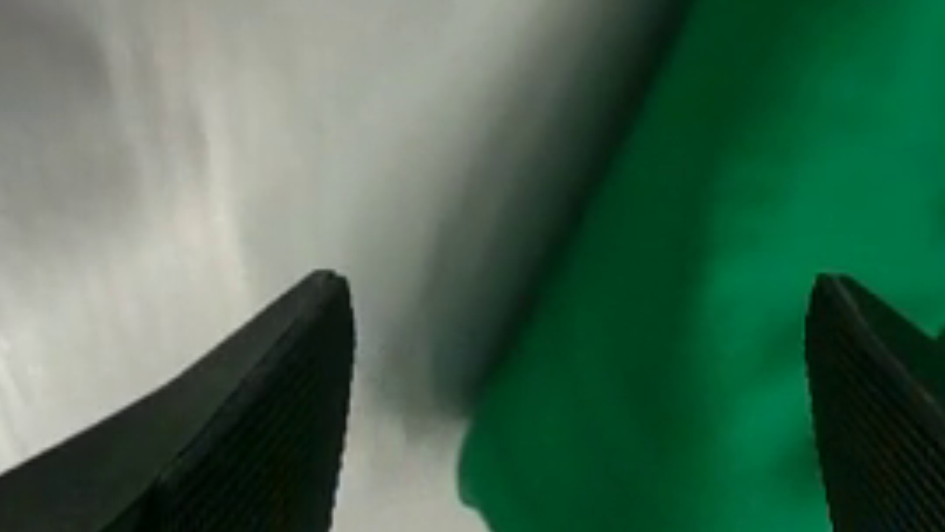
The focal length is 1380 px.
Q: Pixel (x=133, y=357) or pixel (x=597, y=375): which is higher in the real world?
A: pixel (x=597, y=375)
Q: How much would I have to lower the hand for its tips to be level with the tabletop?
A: roughly 4.1 cm
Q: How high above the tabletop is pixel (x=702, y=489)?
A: roughly 4.9 cm
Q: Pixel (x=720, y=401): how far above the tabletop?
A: roughly 4.5 cm
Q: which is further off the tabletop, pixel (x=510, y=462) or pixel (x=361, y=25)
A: pixel (x=510, y=462)
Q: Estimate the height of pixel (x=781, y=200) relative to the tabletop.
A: roughly 3.6 cm
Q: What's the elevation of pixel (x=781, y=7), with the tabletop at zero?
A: roughly 2.4 cm
